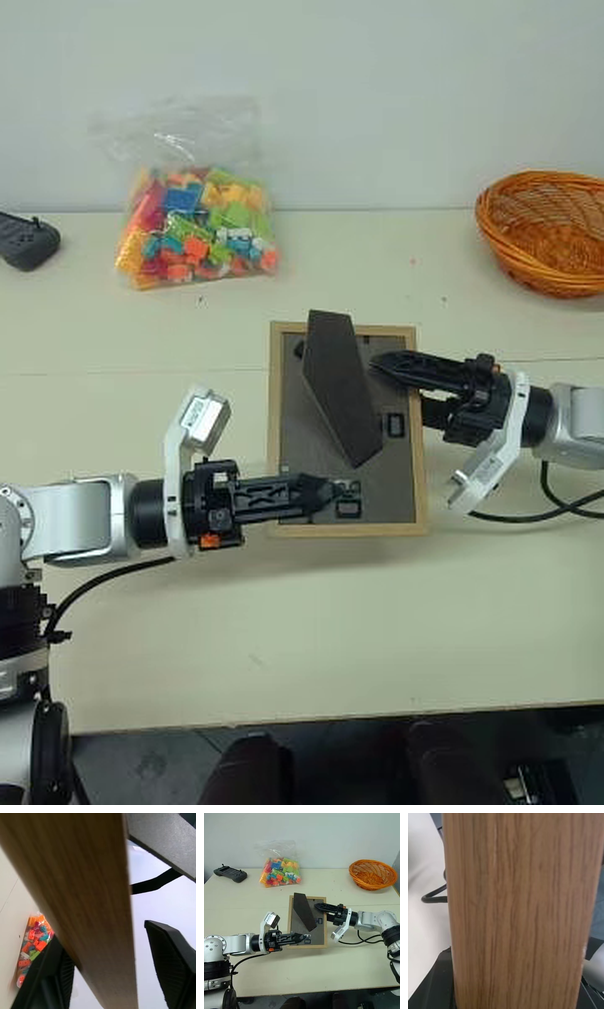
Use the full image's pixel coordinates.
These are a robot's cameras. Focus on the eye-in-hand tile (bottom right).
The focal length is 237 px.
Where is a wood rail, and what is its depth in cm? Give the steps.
Location: (521, 924)
Opposite edges: (450, 930), (589, 930)
Apparent size = 589 - 450 = 139 px
True size ≈ 3.4 cm
Depth = focal length · true size / apparent size = 237 · 3.4 / 139 = 5.8 cm
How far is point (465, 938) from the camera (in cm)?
5.8
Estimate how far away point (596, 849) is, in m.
0.05
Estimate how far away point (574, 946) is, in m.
0.06
